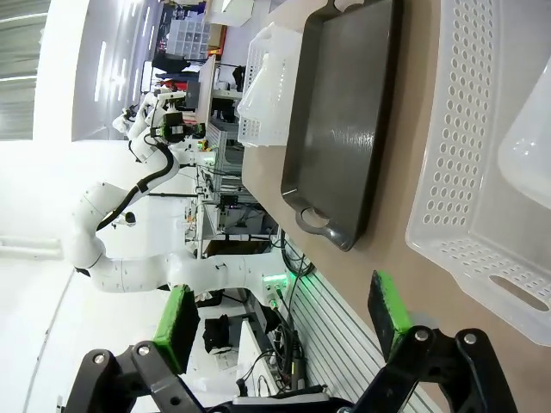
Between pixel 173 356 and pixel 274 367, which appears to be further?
pixel 274 367

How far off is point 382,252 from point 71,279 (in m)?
4.298

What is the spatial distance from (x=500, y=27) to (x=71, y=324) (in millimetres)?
3918

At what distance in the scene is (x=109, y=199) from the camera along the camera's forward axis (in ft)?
2.884

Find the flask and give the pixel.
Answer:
(530, 155)

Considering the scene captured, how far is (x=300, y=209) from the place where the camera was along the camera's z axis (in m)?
0.575

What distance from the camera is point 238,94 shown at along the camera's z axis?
241.4 centimetres

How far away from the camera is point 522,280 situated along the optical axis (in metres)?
0.176

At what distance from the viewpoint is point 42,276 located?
131.93 inches

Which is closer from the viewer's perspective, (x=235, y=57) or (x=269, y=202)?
(x=269, y=202)

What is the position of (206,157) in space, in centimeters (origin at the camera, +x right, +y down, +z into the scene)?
(-57.5, -47.1, 249.9)

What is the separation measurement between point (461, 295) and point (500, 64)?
22.4 cm

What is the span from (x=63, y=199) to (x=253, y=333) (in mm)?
3798

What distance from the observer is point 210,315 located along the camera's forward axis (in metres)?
3.485

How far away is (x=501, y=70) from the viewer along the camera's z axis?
208 mm

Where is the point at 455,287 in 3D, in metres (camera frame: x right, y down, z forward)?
(0.179, 0.073, 0.272)

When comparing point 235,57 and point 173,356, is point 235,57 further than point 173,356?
Yes

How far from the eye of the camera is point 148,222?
2970 millimetres
